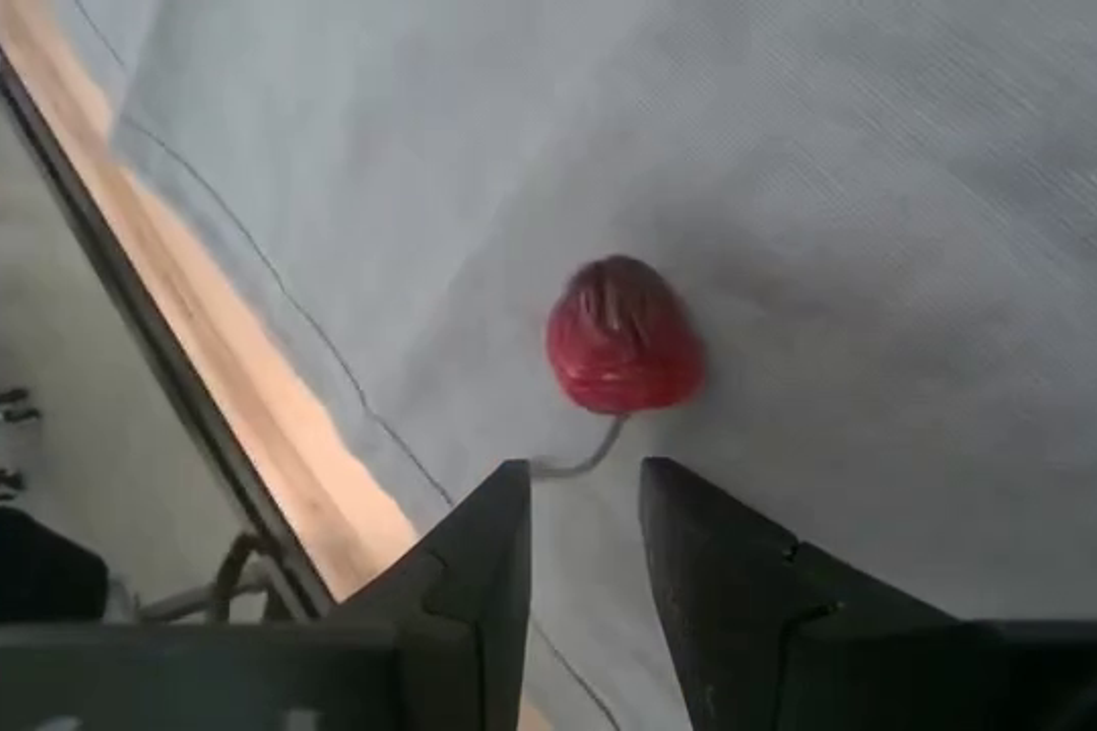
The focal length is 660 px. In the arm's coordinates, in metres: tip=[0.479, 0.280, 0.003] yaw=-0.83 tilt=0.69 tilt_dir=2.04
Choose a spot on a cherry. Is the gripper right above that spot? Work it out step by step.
Cherry: at (622, 334)
Spot straight below the gripper: (614, 468)
Gap right in the image: about 0.009 m
Gap up in the image: about 0.026 m
Image right, in the arm's axes = (cos(yaw), sin(yaw)) = (cos(-0.83), sin(-0.83)) = (0.675, -0.738)
Image up, in the arm's axes = (-sin(yaw), cos(yaw)) = (0.738, 0.675)
Move = gap right * image right + gap up * image up = 0.009 * (0.675, -0.738) + 0.026 * (0.738, 0.675) = (0.025, 0.011) m
Target = tip + move = (0.479, 0.280) + (0.025, 0.011) = (0.504, 0.291) m
Distance to move = sqrt(0.025^2 + 0.011^2) = 0.027 m
Lined up (within 0.02 m)? 0.027 >= 0.02, so no
